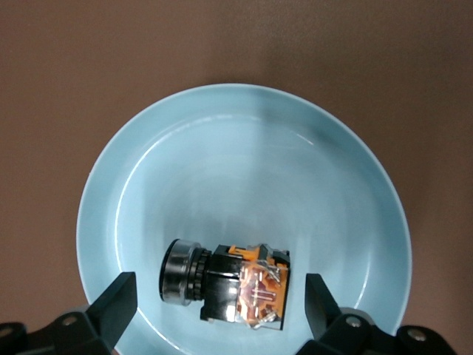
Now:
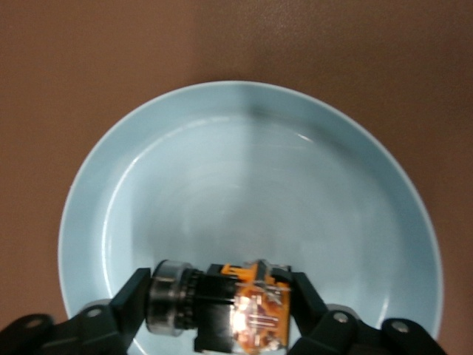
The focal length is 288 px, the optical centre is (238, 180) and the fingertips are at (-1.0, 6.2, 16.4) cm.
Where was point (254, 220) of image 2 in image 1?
[255, 208]
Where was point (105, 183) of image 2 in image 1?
[119, 172]
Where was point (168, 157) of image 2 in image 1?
[177, 150]
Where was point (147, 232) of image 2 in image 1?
[157, 215]
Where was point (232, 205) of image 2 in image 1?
[236, 193]
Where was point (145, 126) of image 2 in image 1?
[157, 121]
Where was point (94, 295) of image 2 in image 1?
[107, 273]
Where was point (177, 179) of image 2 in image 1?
[185, 169]
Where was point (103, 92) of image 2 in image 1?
[117, 88]
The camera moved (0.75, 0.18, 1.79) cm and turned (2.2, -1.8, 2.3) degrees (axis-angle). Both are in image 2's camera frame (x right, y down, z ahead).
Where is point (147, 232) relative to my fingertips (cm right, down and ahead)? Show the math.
Match in image 1: (157, 215)
Lens distortion: small
Without the rotation = (157, 215) rotated by (-2.2, 1.8, -2.3) degrees = (168, 229)
Disparity in x = 168 - 147 = 21 px
Pixels from centre = 168 - 238 = -70 px
Depth = (focal length * move right - pixels from centre * move ahead) / disparity = (288 * 0.75 - (-70) * 1.79) / 21 = (216 - (-125.3)) / 21 = 341.3 / 21 = 16.3 cm
Right of the camera = (x - centre x) * depth / focal length = (147 - 238) * 16.3 / 288 = -5.2 cm
Down from the camera = (y - centre y) * depth / focal length = (232 - 180) * 16.3 / 288 = 2.9 cm
Offset = (right, down, depth) - fingertips = (-5.2, 2.9, 16.3) - (-1.0, 6.2, 16.4) = (-4.2, -3.3, -0.1) cm
Would the fingertips close on that exact spot? no
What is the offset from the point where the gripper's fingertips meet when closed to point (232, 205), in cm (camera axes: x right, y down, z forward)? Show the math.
Match in image 1: (236, 193)
Lens distortion: small
Without the rotation = (236, 193) rotated by (-2.2, 1.8, -2.3) degrees = (246, 204)
Disparity in x = 246 - 232 = 14 px
Pixels from centre = 246 - 238 = 8 px
Depth = (focal length * move right - pixels from centre * move ahead) / disparity = (288 * 0.75 - 8 * 1.79) / 14 = (216 - 14.32) / 14 = 201.68 / 14 = 14.4 cm
Right of the camera = (x - centre x) * depth / focal length = (232 - 238) * 14.4 / 288 = -0.3 cm
Down from the camera = (y - centre y) * depth / focal length = (205 - 180) * 14.4 / 288 = 1.2 cm
Offset = (right, down, depth) - fingertips = (-0.3, 1.2, 14.4) - (-1.0, 6.2, 16.4) = (0.7, -5.0, -2.0) cm
Would the fingertips close on that exact spot? no
